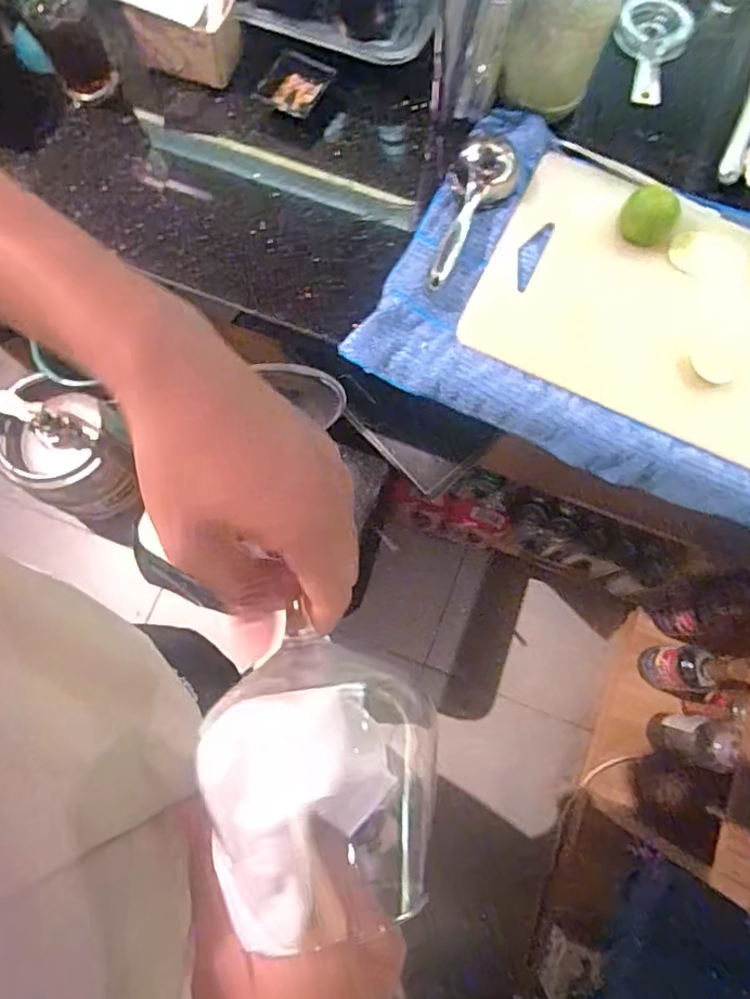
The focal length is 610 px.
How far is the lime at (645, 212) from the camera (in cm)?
61.3
